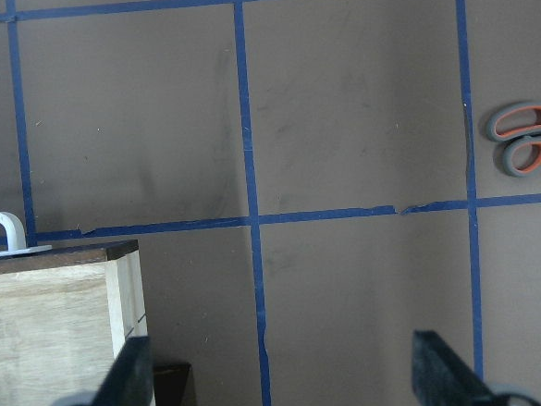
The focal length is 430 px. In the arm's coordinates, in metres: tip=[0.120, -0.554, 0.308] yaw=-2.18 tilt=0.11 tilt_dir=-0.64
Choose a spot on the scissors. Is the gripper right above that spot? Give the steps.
Scissors: at (525, 135)
Spot straight below the gripper: (260, 243)
Error right in the image ≈ 0.286 m
Error up in the image ≈ 0.111 m
Image right, in the arm's axes = (cos(yaw), sin(yaw)) = (cos(-2.18), sin(-2.18)) = (-0.572, -0.820)
Image up, in the arm's axes = (-sin(yaw), cos(yaw)) = (0.820, -0.572)
Move = error right · image right + error up · image up = 0.286 · (-0.572, -0.820) + 0.111 · (0.820, -0.572) = (-0.073, -0.298) m
Target = tip + move = (0.120, -0.554) + (-0.073, -0.298) = (0.047, -0.852) m
Distance to move = √((-0.073)² + (-0.298)²) = 0.307 m
Lined up (within 0.02 m)? 0.307 ≥ 0.02, so no
